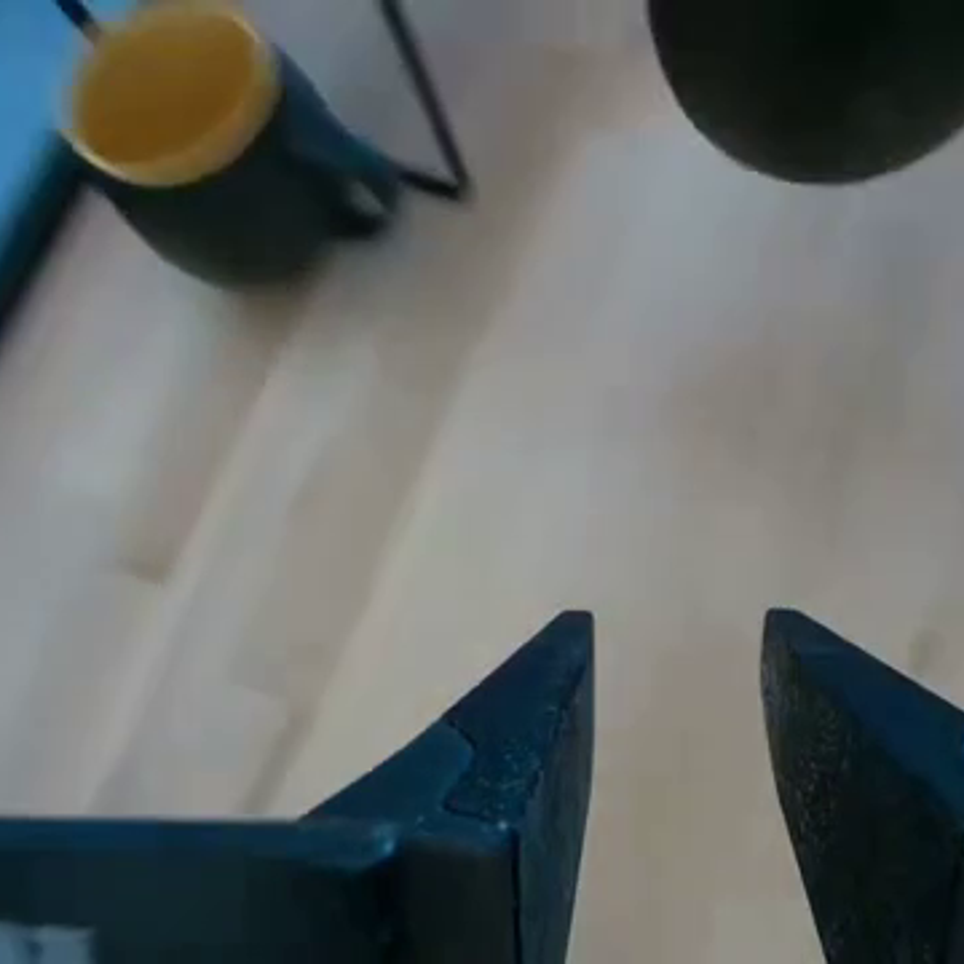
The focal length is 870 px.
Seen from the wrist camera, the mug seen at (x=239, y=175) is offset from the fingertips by 15.4 cm left.
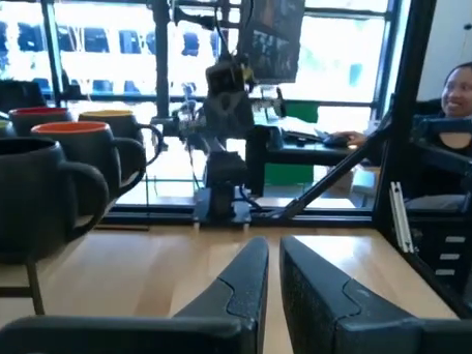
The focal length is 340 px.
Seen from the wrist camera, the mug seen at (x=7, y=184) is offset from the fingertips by 20.0 cm left.
